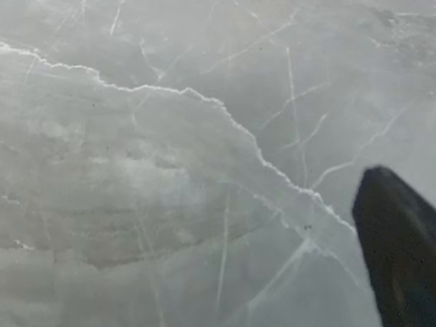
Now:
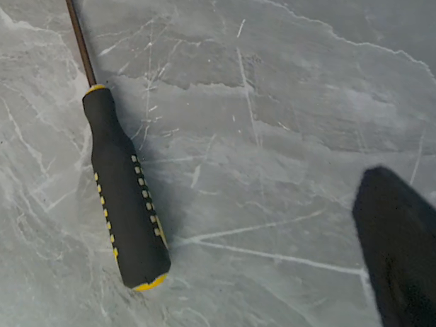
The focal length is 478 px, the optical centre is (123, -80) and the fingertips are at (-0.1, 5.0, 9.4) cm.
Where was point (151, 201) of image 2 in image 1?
out of view
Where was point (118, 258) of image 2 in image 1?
out of view
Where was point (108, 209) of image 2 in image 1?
out of view
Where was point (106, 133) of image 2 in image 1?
out of view
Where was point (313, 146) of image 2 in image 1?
[70, 269]
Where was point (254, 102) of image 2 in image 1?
out of view
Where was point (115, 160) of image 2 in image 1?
out of view
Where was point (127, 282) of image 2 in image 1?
out of view
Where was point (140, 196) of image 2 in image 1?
out of view
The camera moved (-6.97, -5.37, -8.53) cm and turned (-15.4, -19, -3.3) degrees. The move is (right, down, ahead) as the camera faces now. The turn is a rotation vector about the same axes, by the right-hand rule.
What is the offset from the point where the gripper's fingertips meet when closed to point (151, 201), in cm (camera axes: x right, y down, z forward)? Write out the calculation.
Match in image 1: out of view, so can't triangulate
Estimated depth ≈ 24.9 cm
Right of the camera ≈ 1.5 cm
Down from the camera ≈ 13.7 cm
Offset = (right, down, depth) − fingertips = (1.5, 13.7, 24.9) − (-0.1, 5.0, 9.4) = (1.6, 8.7, 15.5) cm
Would closing now pinch that exact spot? no
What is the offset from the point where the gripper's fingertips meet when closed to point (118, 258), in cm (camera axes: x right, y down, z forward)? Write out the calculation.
Match in image 1: out of view, so can't triangulate
Estimated depth ≈ 23.4 cm
Right of the camera ≈ -0.2 cm
Down from the camera ≈ 15.5 cm
Offset = (right, down, depth) − fingertips = (-0.2, 15.5, 23.4) − (-0.1, 5.0, 9.4) = (-0.1, 10.5, 14.0) cm
Would closing now pinch that exact spot? no
